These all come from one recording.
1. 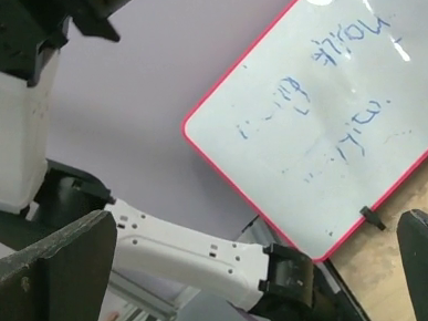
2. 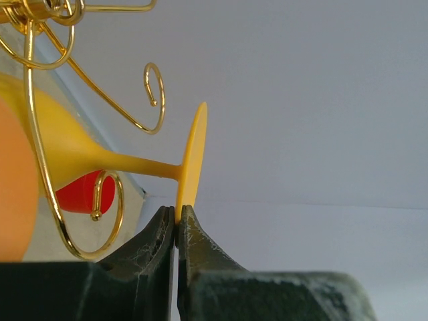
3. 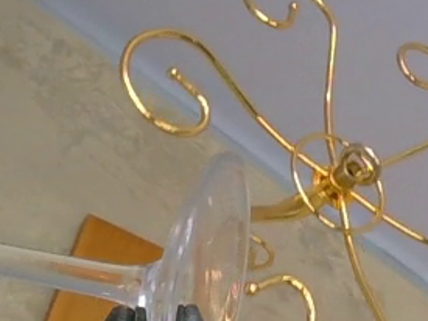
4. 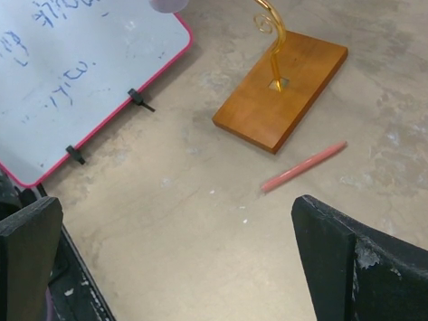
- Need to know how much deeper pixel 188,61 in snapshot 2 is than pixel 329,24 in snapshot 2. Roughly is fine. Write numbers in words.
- Eight centimetres.
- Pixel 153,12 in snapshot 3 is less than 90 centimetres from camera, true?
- Yes.
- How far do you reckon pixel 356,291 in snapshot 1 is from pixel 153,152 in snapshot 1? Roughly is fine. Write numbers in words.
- Thirty-eight centimetres.
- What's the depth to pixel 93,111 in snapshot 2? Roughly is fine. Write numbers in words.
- Sixty-six centimetres.
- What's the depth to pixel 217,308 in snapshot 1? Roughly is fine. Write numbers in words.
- Eighty-two centimetres.
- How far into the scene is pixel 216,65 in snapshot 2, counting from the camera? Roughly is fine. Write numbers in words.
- Fifty-one centimetres.
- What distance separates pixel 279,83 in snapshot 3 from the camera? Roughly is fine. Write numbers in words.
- Seventy-one centimetres.
